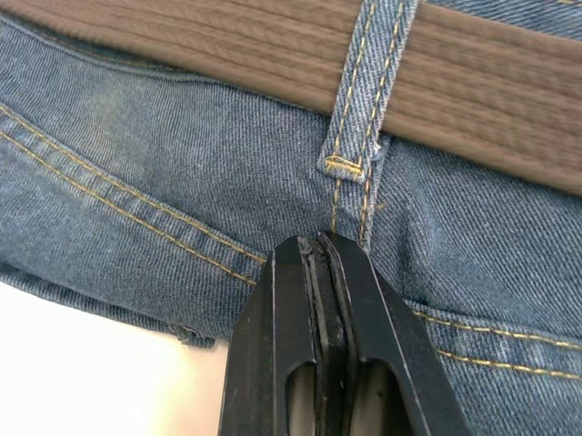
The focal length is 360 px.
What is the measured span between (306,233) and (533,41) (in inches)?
2.96

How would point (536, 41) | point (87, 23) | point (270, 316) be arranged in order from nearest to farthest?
point (270, 316)
point (536, 41)
point (87, 23)

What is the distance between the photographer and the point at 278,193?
100mm

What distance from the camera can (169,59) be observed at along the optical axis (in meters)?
0.109

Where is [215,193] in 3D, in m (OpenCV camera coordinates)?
(-0.022, -0.006, 0.104)

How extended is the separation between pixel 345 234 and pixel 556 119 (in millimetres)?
59

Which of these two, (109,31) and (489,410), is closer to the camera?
(489,410)

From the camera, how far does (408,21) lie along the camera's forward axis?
9.3 centimetres

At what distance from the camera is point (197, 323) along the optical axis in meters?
0.102

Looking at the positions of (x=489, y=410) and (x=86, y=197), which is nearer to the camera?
(x=489, y=410)

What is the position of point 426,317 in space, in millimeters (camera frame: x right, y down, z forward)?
(32, 25, 85)

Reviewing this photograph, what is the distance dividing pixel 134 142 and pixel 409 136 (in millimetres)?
83

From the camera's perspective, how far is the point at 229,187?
103 mm

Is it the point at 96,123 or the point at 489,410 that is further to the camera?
the point at 96,123

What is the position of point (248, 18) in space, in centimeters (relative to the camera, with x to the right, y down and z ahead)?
(-1.2, -5.7, 10.2)

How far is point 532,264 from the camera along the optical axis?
0.290 feet

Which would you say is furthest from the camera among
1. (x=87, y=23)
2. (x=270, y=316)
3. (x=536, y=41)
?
(x=87, y=23)

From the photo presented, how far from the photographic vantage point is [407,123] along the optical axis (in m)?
0.091

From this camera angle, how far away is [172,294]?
0.102 m

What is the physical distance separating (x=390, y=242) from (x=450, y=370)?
33mm

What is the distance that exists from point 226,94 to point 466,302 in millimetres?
87

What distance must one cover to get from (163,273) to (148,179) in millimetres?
30

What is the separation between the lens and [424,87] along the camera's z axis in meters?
0.090
